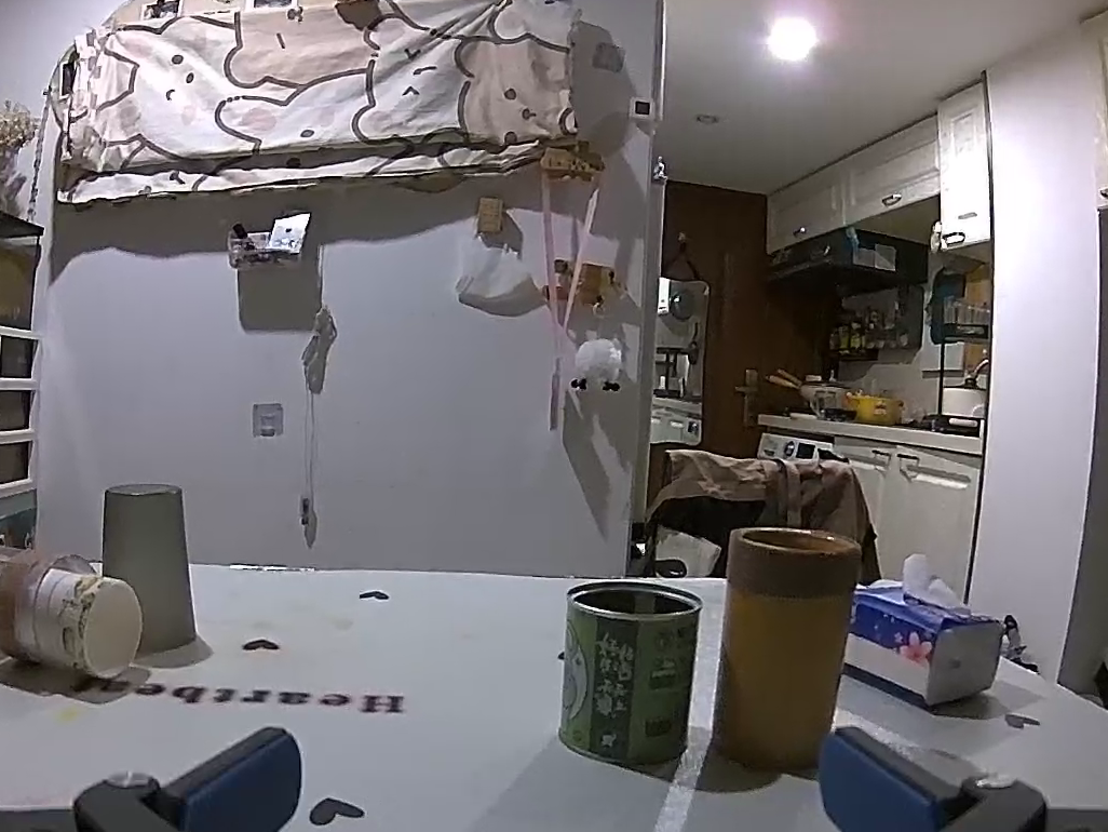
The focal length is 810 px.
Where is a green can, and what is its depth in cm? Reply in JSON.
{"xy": [631, 631], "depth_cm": 40.2}
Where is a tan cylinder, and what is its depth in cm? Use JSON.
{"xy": [793, 582], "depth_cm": 39.5}
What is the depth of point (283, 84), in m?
1.206
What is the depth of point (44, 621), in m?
0.429
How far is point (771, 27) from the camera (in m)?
1.807
